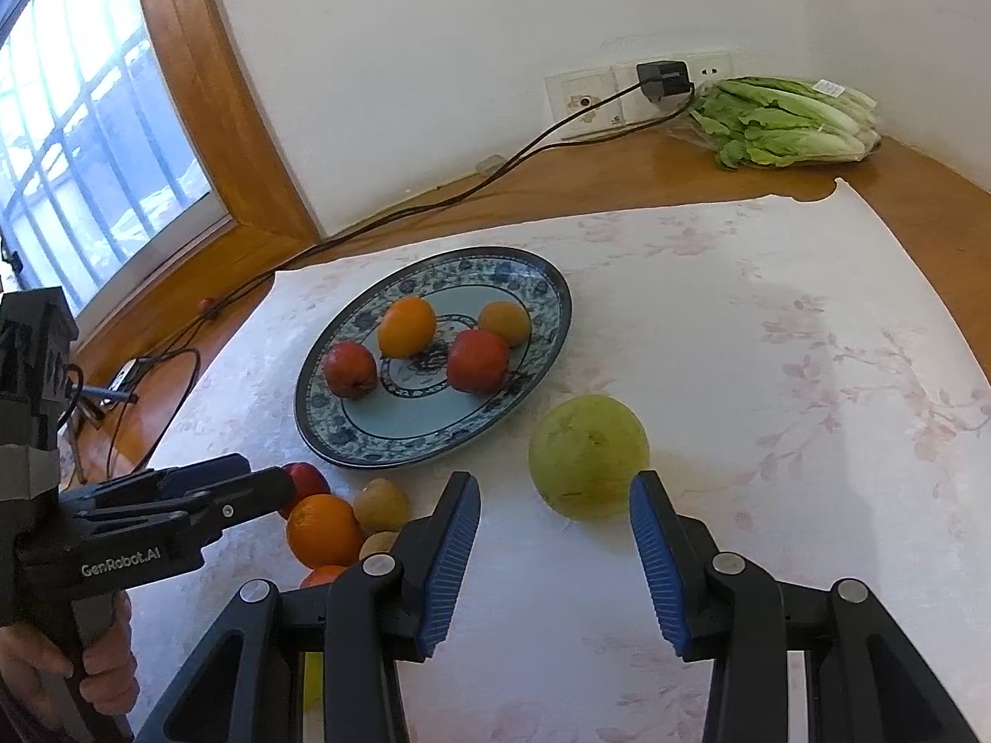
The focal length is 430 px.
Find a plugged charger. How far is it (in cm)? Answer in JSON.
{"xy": [662, 80], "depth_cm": 40.2}
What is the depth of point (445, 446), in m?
0.179
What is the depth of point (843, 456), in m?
0.146
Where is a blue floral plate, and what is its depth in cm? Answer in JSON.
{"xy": [410, 418], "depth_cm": 21.5}
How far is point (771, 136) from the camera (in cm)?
33.6
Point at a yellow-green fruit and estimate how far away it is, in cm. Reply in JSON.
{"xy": [589, 446], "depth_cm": 14.0}
